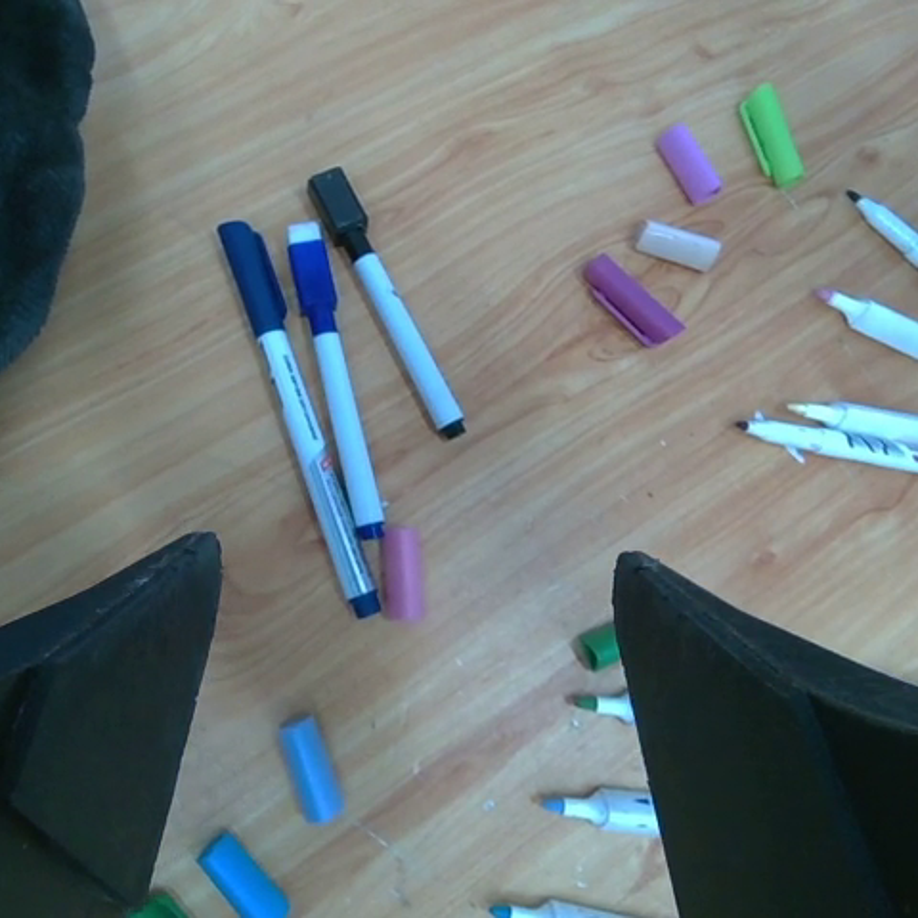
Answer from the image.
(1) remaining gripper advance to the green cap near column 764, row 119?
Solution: About 22.1 cm
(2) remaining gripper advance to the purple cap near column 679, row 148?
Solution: About 20.3 cm
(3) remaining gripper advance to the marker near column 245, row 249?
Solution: About 13.6 cm
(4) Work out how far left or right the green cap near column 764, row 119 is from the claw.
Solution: Right: 13.6 cm
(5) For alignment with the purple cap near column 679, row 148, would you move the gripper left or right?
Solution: Right
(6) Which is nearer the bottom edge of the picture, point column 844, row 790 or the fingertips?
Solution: Point column 844, row 790
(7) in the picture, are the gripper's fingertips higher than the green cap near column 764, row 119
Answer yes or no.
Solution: No
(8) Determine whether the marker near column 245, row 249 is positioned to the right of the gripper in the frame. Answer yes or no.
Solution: No
